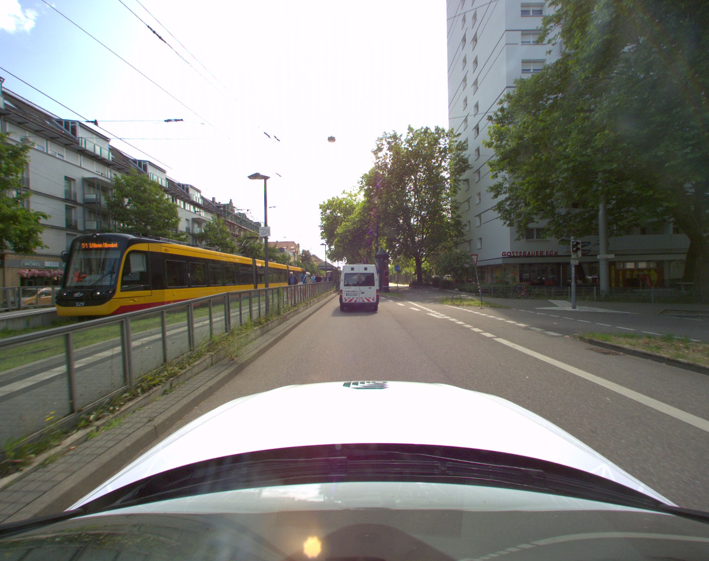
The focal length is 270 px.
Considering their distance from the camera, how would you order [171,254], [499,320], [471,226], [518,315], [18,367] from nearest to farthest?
[18,367]
[499,320]
[518,315]
[171,254]
[471,226]

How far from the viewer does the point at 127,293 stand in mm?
10524

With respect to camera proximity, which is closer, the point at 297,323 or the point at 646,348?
the point at 646,348

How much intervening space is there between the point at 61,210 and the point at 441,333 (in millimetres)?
36953

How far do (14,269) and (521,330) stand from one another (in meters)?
36.2

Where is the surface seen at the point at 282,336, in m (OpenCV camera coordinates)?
(-1.94, 1.49, 7.39)

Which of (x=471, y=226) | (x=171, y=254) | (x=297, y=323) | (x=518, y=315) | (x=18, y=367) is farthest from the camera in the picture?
(x=471, y=226)

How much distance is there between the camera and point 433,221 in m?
32.8

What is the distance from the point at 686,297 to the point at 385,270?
22.5m

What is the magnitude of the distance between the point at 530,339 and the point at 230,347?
22.8 feet

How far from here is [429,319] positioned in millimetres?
10630

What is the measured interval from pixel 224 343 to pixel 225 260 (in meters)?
14.3

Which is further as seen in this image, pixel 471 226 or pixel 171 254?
pixel 471 226

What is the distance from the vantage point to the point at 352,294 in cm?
1279

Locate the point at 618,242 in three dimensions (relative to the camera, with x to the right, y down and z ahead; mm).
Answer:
(25857, -3698, 25921)

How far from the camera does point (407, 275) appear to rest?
2303 inches

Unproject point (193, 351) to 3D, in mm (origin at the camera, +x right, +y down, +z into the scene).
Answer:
(-2477, 1075, 4256)

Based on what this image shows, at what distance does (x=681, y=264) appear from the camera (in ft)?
86.9

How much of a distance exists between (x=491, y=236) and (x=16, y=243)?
39379mm

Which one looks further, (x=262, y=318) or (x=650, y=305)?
(x=650, y=305)

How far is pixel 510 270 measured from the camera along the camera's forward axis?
26636 millimetres

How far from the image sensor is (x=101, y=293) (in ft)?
32.5

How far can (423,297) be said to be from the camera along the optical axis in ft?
70.7
